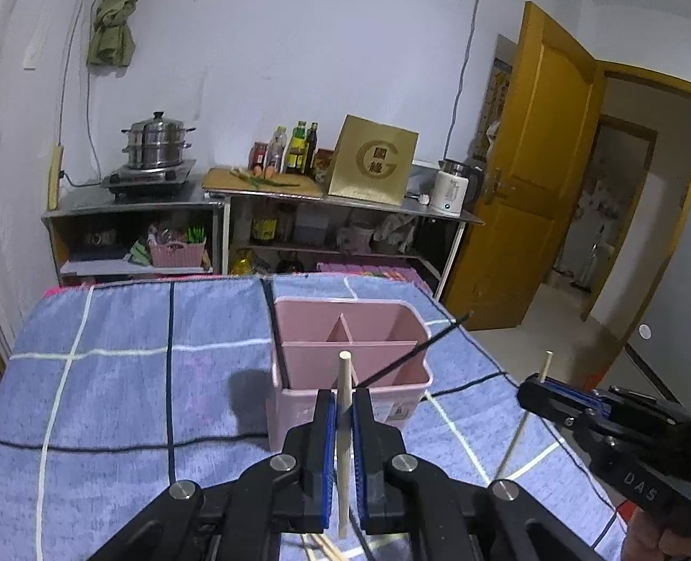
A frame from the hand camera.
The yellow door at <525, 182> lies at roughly 4.8 feet from the camera.
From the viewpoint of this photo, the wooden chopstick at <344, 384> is 0.4 feet away.
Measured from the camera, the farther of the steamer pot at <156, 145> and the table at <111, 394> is the steamer pot.
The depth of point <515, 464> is 1.1 feet.
